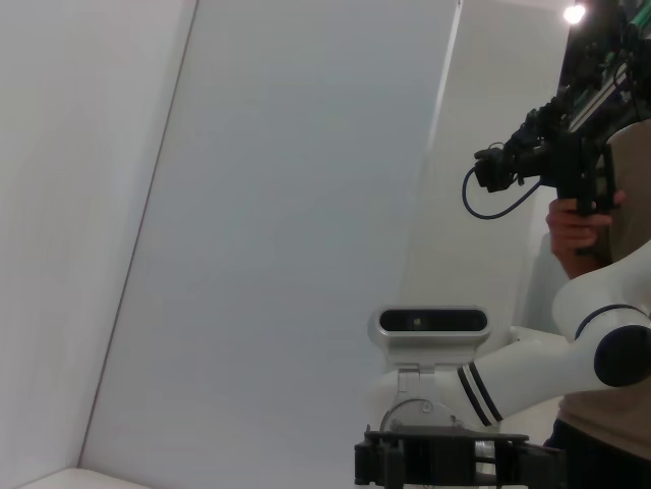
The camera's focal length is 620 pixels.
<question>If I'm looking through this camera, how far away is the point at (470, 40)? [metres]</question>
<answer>1.897 metres.</answer>
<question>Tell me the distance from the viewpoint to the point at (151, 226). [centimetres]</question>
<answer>86.2 centimetres.</answer>
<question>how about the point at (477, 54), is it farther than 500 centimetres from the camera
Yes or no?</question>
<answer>No.</answer>
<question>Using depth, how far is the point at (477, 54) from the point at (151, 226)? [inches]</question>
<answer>53.9 inches.</answer>
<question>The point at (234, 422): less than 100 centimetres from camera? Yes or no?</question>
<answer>Yes.</answer>
